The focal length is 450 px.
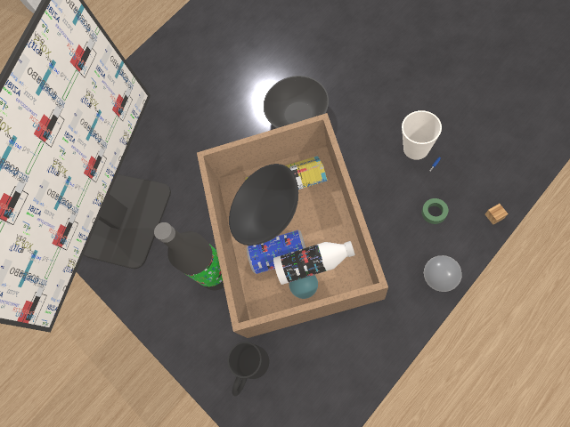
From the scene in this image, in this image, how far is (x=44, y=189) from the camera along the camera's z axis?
2.676 feet

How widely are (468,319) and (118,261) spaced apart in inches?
53.41

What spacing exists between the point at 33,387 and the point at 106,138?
150.8 centimetres

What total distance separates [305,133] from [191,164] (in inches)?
12.05

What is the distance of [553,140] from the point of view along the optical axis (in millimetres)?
1012

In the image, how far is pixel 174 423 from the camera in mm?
1797

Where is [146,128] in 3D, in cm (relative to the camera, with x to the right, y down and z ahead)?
(-36.5, -22.4, 119.0)

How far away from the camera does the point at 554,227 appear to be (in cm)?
185.3

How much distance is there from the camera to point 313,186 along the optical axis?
3.464 feet

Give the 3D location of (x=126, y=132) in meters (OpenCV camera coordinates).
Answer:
(-0.358, -0.182, 1.017)

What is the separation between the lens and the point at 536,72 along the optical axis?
107.9 centimetres

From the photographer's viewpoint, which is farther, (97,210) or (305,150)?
(305,150)

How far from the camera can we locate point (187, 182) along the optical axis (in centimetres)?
111.3

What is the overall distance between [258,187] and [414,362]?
1.149 metres

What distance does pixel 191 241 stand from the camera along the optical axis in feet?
2.662

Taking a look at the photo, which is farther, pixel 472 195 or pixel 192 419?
pixel 192 419

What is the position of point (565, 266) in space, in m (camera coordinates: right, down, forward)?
(1.112, 0.210, 1.792)

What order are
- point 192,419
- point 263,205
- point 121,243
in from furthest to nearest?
1. point 192,419
2. point 121,243
3. point 263,205

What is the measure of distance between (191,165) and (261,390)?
0.560 metres

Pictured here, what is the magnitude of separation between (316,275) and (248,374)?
0.249m

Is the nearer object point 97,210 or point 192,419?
point 97,210

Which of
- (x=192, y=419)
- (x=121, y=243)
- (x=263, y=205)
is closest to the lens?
(x=263, y=205)

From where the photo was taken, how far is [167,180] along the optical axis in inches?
44.24
